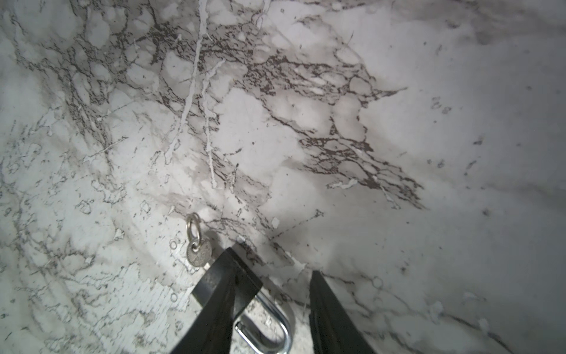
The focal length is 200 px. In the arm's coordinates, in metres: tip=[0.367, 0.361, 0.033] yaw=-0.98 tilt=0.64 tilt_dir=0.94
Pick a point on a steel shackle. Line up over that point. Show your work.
Steel shackle: pixel (283, 321)
Where the gripper would land: (280, 268)
Gap right in the image ≈ 0.002 m
Gap up in the image ≈ -0.026 m
Image right, in the arm's axes = (cos(yaw), sin(yaw)) = (cos(-0.98), sin(-0.98)) = (0.557, -0.830)
Image up, in the arm's axes = (-sin(yaw), cos(yaw)) = (0.830, 0.557)
Move = gap right × image right + gap up × image up = 0.002 × (0.557, -0.830) + (-0.026) × (0.830, 0.557) = (-0.020, -0.016) m
Goal = tip + move = (0.367, 0.361) + (-0.020, -0.016) = (0.347, 0.345) m
Distance to move = √((-0.020)² + (-0.016)²) = 0.026 m
Already lined up (within 0.02 m)? 0.026 ≥ 0.02, so no
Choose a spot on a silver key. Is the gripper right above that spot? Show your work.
Silver key: pixel (199, 253)
Where the gripper would land: (280, 268)
Gap right in the image ≈ -0.052 m
Gap up in the image ≈ 0.006 m
Image right, in the arm's axes = (cos(yaw), sin(yaw)) = (cos(-0.98), sin(-0.98)) = (0.557, -0.830)
Image up, in the arm's axes = (-sin(yaw), cos(yaw)) = (0.830, 0.557)
Move = gap right × image right + gap up × image up = -0.052 × (0.557, -0.830) + 0.006 × (0.830, 0.557) = (-0.024, 0.047) m
Goal = tip + move = (0.367, 0.361) + (-0.024, 0.047) = (0.343, 0.408) m
Distance to move = √((-0.024)² + 0.047²) = 0.053 m
Lined up (within 0.02 m)? 0.053 ≥ 0.02, so no
